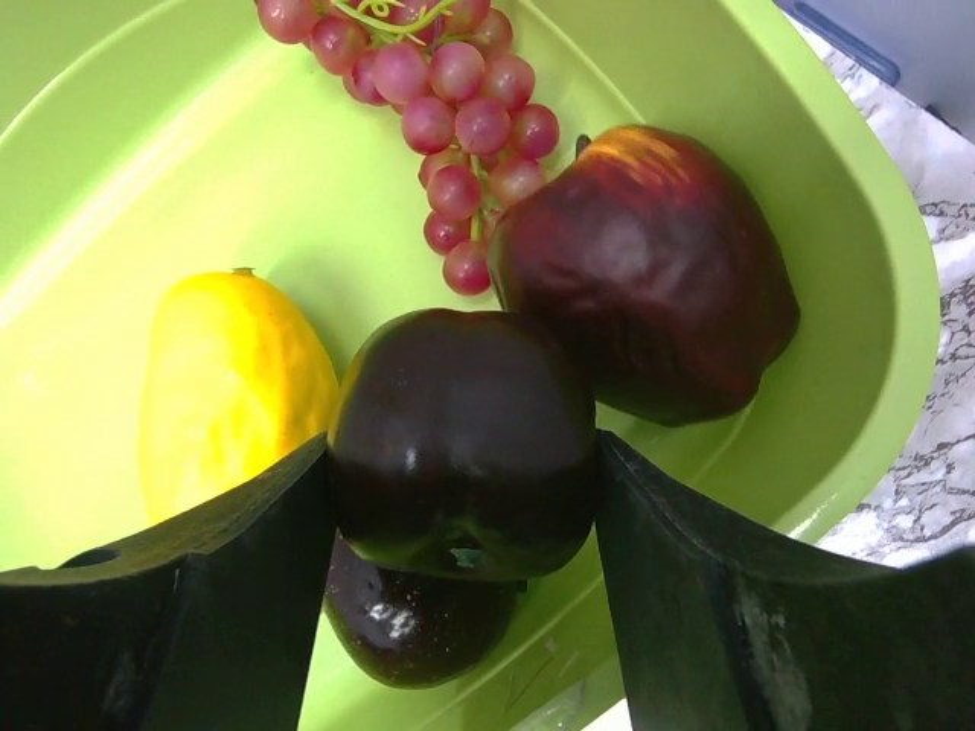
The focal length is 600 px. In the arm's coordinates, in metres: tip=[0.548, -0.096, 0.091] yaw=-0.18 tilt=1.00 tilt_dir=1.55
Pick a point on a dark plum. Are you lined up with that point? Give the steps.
Dark plum: at (457, 405)
Going straight down, the gripper lands at: (467, 447)
Error right in the image ≈ 0.007 m
Error up in the image ≈ 0.009 m
Image right, in the arm's axes = (cos(yaw), sin(yaw)) = (cos(-0.18), sin(-0.18)) = (0.984, -0.179)
Image up, in the arm's axes = (-sin(yaw), cos(yaw)) = (0.179, 0.984)
Move = error right · image right + error up · image up = 0.007 · (0.984, -0.179) + 0.009 · (0.179, 0.984) = (0.008, 0.008) m
Goal = tip + move = (0.548, -0.096) + (0.008, 0.008) = (0.556, -0.088) m
Length of the move = √(0.008² + 0.008²) = 0.011 m
Lined up (within 0.02 m)? 0.011 < 0.02, so yes
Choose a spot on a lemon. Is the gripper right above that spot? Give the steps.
Lemon: at (230, 381)
Going straight down, the gripper lands at: (467, 447)
Error right in the image ≈ -0.079 m
Error up in the image ≈ 0.020 m
Image right, in the arm's axes = (cos(yaw), sin(yaw)) = (cos(-0.18), sin(-0.18)) = (0.984, -0.179)
Image up, in the arm's axes = (-sin(yaw), cos(yaw)) = (0.179, 0.984)
Move = error right · image right + error up · image up = -0.079 · (0.984, -0.179) + 0.020 · (0.179, 0.984) = (-0.074, 0.034) m
Goal = tip + move = (0.548, -0.096) + (-0.074, 0.034) = (0.474, -0.062) m
Length of the move = √((-0.074)² + 0.034²) = 0.081 m
Lined up (within 0.02 m)? 0.081 ≥ 0.02, so no
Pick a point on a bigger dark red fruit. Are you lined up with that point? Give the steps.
Bigger dark red fruit: at (648, 282)
Going straight down, the gripper lands at: (467, 447)
Error right in the image ≈ 0.045 m
Error up in the image ≈ 0.039 m
Image right, in the arm's axes = (cos(yaw), sin(yaw)) = (cos(-0.18), sin(-0.18)) = (0.984, -0.179)
Image up, in the arm's axes = (-sin(yaw), cos(yaw)) = (0.179, 0.984)
Move = error right · image right + error up · image up = 0.045 · (0.984, -0.179) + 0.039 · (0.179, 0.984) = (0.051, 0.030) m
Goal = tip + move = (0.548, -0.096) + (0.051, 0.030) = (0.599, -0.066) m
Length of the move = √(0.051² + 0.030²) = 0.059 m
Lined up (within 0.02 m)? 0.059 ≥ 0.02, so no
